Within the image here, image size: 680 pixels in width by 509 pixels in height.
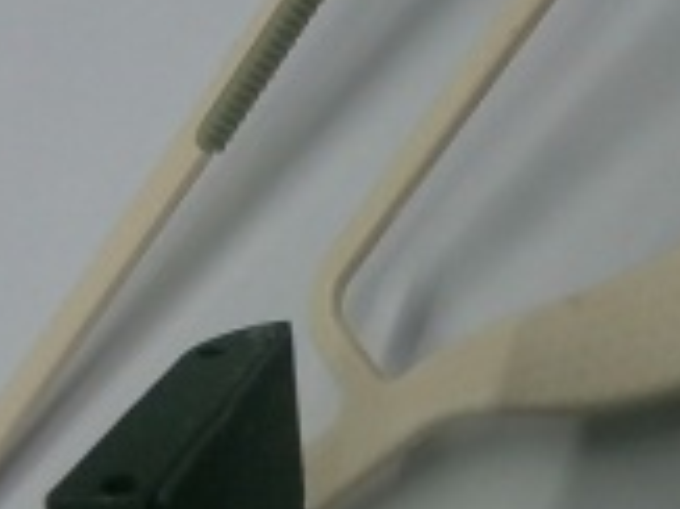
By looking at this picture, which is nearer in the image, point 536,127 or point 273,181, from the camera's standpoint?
point 536,127

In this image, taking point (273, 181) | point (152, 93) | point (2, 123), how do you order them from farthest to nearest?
point (2, 123) → point (152, 93) → point (273, 181)

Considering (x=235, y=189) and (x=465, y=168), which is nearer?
(x=465, y=168)

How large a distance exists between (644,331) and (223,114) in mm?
117

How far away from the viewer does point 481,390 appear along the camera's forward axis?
13.7 cm

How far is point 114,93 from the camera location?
255mm

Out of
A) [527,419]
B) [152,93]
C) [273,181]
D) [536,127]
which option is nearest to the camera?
[527,419]

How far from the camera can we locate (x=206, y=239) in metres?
0.203

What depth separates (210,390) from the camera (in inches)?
3.56

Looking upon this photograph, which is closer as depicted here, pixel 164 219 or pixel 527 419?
pixel 527 419

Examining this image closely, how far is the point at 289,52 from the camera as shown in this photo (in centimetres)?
20.0

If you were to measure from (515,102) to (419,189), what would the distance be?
0.077ft

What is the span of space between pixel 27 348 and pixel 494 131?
13.5 centimetres

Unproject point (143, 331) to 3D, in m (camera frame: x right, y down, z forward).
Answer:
(-0.041, 0.017, 0.206)

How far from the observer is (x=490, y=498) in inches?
5.14

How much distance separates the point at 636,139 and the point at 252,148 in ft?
0.304

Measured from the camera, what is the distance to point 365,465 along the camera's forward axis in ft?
0.488

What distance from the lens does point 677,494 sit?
11.1 cm

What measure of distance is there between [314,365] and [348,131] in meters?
0.049

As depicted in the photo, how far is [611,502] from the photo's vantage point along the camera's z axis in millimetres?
117

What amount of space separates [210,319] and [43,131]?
4.30 inches

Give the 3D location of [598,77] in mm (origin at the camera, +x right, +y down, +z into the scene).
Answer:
(43, -29, 147)

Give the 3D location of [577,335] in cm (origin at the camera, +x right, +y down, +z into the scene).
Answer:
(3.4, 1.2, 12.8)
